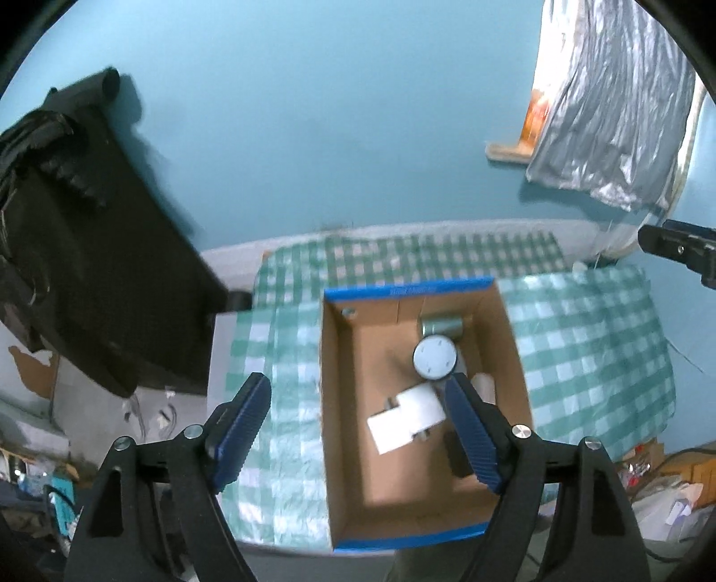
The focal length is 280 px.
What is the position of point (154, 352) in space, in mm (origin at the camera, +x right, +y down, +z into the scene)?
(-598, 151, 639)

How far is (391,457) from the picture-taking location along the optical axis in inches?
13.06

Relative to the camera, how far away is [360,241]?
93.7cm

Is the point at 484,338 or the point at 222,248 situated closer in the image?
the point at 484,338

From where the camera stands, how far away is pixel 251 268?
105.8cm

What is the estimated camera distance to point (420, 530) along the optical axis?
0.23 meters

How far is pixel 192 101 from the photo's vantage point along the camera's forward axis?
0.44 m

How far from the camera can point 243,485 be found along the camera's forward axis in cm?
31.8

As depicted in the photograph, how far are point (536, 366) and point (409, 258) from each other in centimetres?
58.3

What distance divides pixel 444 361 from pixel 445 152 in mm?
598

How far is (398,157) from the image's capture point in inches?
26.47

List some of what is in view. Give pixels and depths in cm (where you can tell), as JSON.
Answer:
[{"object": "silver foil sheet", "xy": [618, 103]}, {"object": "dark block", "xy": [459, 457]}, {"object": "round white lid", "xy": [434, 356], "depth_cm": 34.5}, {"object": "silver can", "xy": [441, 327], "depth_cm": 37.5}, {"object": "green checked tablecloth", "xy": [591, 358]}, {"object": "black cloth", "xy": [90, 251]}]

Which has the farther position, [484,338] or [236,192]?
[236,192]

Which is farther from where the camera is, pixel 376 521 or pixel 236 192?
pixel 236 192

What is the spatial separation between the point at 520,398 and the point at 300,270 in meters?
0.78

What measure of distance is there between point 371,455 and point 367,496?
2.46 inches

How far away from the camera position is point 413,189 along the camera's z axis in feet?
2.54

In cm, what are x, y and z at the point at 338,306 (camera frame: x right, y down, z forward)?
(-2.4, 0.7, 36.9)
